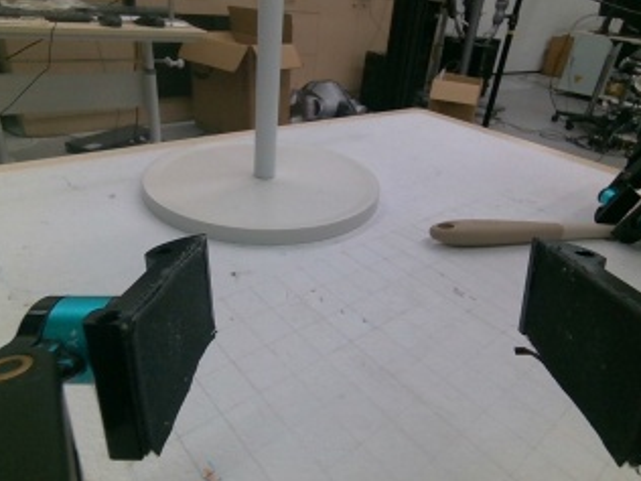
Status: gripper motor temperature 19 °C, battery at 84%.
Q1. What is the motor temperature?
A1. The gripper motor temperature is 19 °C.

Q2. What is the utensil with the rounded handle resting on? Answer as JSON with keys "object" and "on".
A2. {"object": "utensil", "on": "table"}

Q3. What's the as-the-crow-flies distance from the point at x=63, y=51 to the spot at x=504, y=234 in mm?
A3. I get 2171 mm.

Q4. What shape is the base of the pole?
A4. The base of the pole is a flat, round disc.

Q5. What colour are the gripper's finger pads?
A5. Black

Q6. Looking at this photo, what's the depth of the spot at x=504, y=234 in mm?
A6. Roughly 343 mm from the viewpoint.

